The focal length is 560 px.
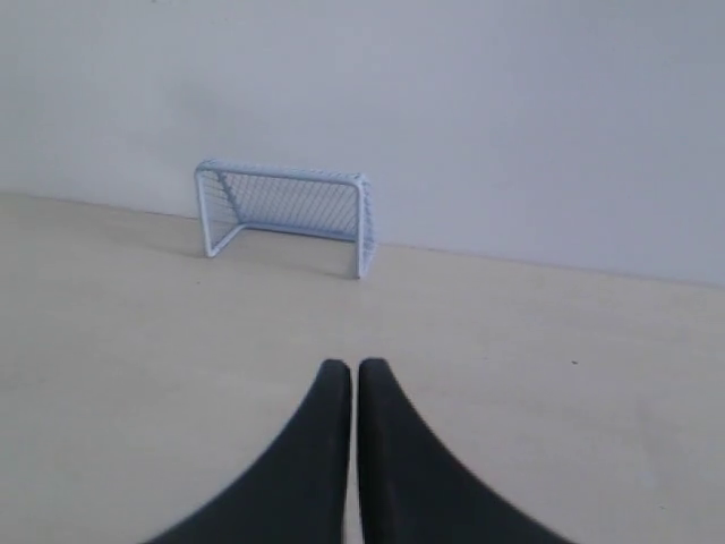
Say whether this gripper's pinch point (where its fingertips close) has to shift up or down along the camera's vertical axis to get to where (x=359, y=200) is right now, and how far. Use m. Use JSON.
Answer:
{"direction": "up", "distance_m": 0.083}

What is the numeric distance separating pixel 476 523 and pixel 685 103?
0.598m

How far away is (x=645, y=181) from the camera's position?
59.7 cm

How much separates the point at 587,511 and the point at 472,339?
193 mm

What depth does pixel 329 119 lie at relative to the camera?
2.153ft

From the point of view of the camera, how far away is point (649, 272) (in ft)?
2.128

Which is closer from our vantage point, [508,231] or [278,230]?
[508,231]

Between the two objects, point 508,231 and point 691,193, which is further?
point 508,231

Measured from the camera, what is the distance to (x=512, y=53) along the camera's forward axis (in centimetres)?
56.6

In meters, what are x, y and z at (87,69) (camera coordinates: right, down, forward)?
(-0.343, -0.225, 0.710)

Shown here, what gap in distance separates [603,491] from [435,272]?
1.008 feet

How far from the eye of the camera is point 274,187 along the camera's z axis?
0.711 m

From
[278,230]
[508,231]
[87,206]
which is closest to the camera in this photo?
[508,231]

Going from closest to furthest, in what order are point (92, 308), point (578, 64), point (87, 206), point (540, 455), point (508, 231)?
point (540, 455), point (578, 64), point (92, 308), point (508, 231), point (87, 206)

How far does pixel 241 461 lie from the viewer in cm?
43.0

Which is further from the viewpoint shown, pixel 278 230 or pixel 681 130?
pixel 278 230

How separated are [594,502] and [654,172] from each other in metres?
0.351

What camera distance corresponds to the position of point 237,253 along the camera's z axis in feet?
2.308

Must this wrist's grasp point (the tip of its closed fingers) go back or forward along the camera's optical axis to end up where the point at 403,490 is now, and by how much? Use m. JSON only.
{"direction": "back", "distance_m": 0.050}

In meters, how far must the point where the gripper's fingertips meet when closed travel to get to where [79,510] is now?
0.370

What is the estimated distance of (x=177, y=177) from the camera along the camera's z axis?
758 mm

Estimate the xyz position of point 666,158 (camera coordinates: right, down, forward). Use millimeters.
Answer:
(314, -92, 578)

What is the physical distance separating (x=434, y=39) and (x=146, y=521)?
0.500m

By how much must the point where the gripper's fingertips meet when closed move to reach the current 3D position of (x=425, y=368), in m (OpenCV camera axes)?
(0.061, 0.081, 0.399)

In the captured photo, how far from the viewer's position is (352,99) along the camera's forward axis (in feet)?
2.085

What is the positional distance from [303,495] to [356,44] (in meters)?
0.591

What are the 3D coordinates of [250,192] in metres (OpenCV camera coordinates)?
(-0.142, -0.072, 0.724)
